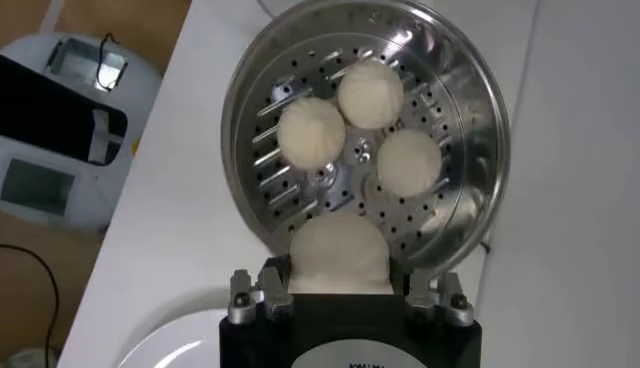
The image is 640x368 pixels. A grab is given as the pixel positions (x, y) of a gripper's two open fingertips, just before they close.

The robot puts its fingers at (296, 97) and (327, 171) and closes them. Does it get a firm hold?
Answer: Yes

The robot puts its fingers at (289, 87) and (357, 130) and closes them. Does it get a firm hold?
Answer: No

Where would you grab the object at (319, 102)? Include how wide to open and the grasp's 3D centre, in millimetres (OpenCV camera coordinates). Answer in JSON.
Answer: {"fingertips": [[273, 115], [345, 155]], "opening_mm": 90, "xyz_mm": [-15, -57, 364]}

